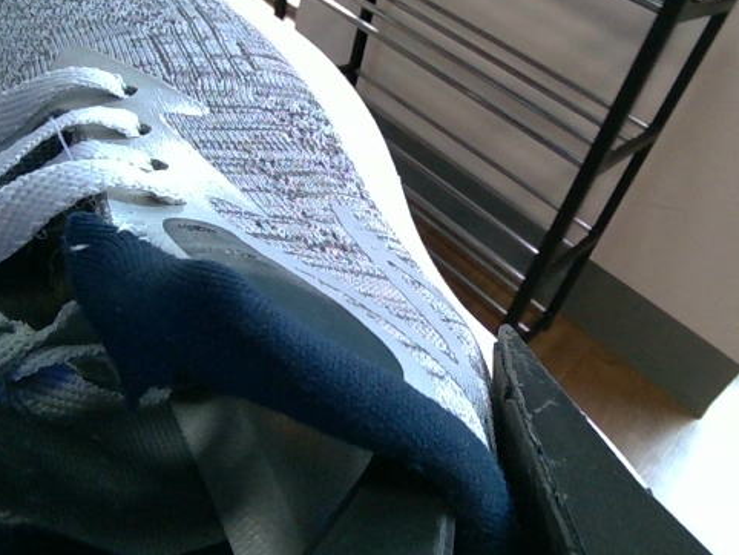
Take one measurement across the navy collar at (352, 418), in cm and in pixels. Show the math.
Actual span ≈ 5.6 cm
Edges: (72, 285), (508, 492)
Apparent span = sqrt((508 - 72)^2 + (492 - 285)^2) = 483 px
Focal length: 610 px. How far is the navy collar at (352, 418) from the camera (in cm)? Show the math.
Depth = focal length * actual span / apparent span = 610 * 5.6 / 483 = 7.1 cm
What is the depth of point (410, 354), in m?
0.08
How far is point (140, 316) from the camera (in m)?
0.07
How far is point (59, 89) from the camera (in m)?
0.12
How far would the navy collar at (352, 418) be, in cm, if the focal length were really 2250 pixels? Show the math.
Depth = focal length * actual span / apparent span = 2250 * 5.6 / 483 = 26.1 cm
